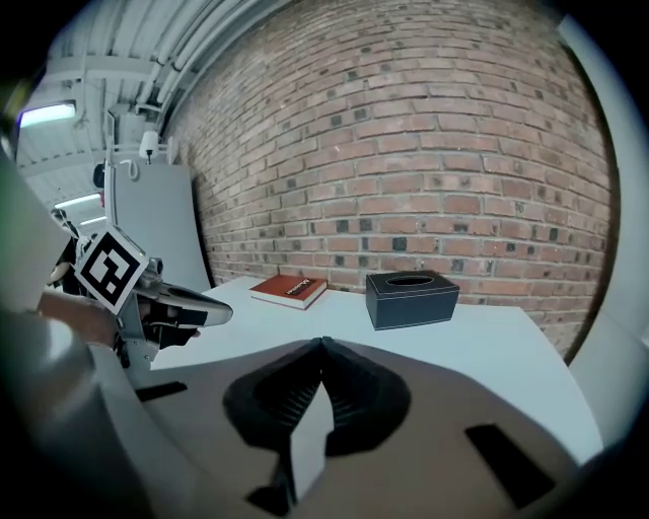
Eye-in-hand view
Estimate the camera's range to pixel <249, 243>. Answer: 0.702 m
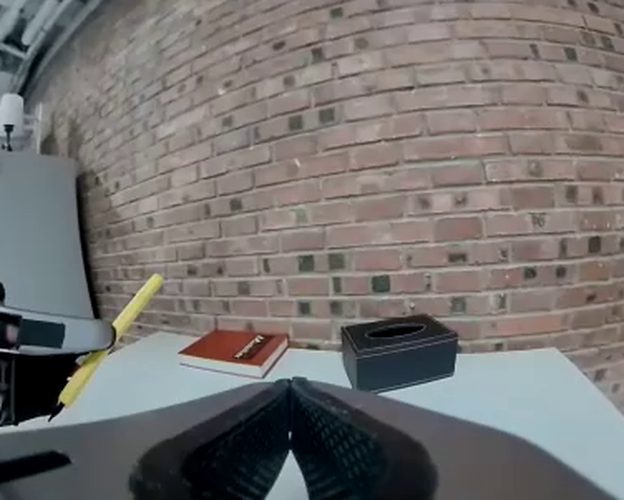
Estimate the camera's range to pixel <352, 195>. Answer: 0.560 m
